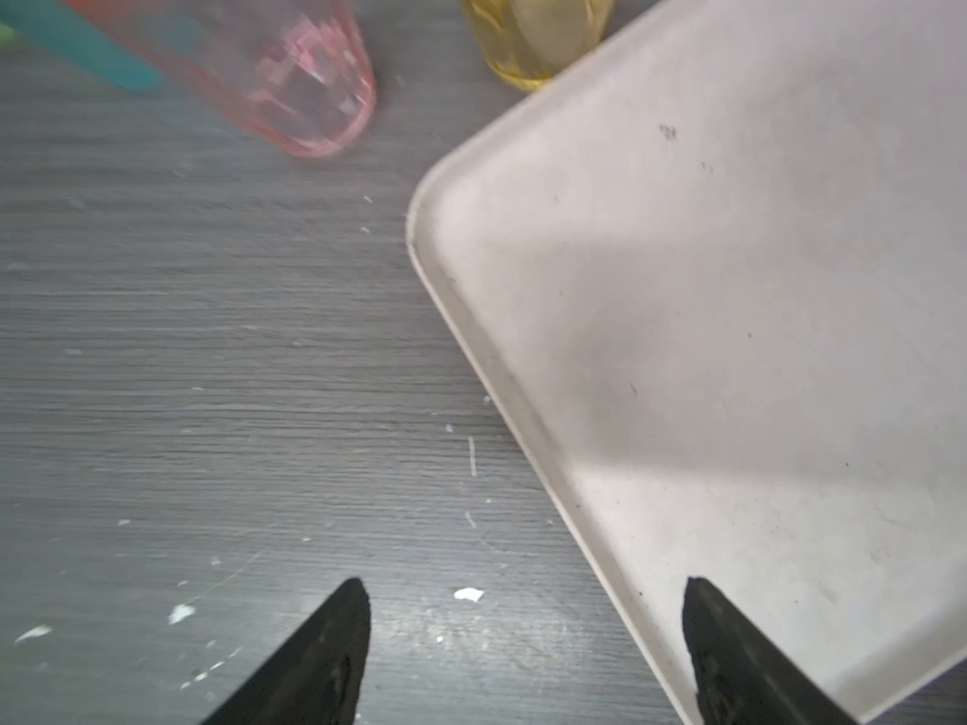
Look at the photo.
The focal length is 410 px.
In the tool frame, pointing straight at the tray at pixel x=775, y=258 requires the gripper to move up.
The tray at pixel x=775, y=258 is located 164 mm from the end effector's fingertips.
